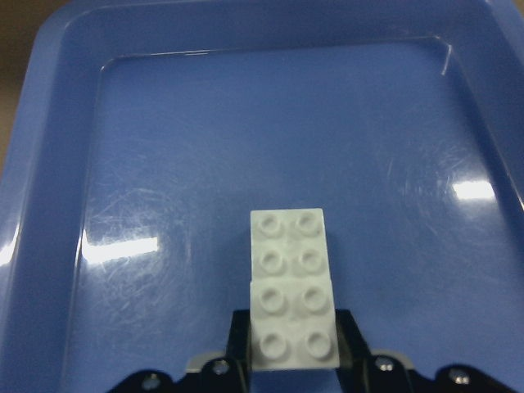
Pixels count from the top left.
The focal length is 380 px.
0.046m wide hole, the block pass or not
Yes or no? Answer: yes
